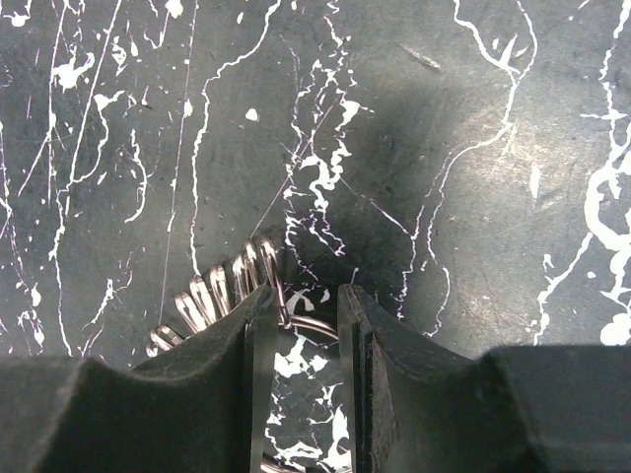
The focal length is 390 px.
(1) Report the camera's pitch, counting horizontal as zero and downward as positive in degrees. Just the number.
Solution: 71
